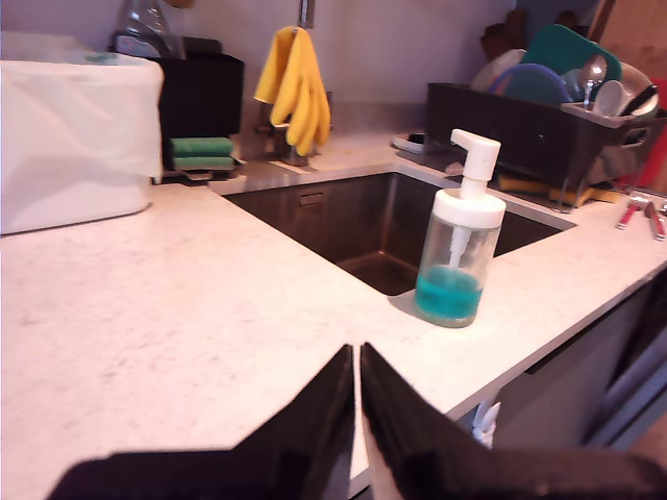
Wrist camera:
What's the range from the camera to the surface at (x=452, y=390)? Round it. about 14 in
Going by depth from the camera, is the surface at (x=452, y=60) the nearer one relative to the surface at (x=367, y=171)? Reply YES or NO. NO
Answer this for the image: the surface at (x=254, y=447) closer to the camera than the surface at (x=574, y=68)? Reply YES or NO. YES
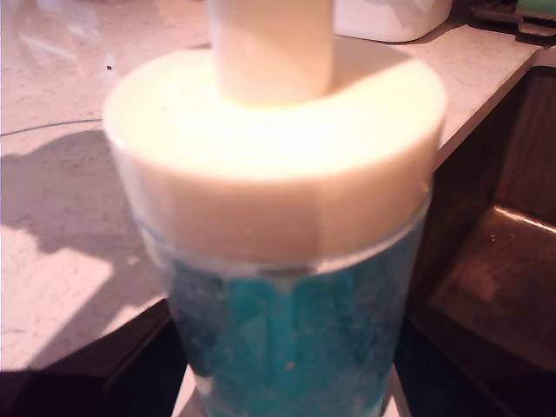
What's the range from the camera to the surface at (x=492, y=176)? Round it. about 19 in
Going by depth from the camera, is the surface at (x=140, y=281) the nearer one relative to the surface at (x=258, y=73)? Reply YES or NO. NO
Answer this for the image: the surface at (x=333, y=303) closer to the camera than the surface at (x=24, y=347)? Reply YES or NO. YES
